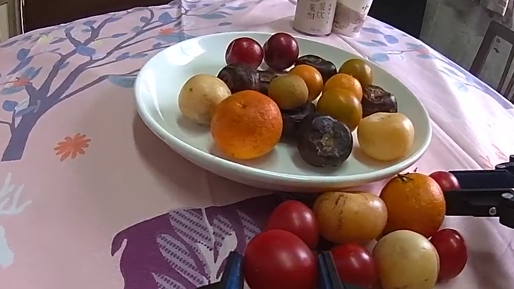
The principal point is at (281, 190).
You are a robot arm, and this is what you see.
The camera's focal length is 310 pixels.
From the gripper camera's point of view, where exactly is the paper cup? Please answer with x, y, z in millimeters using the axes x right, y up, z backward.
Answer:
(126, 305, -441)
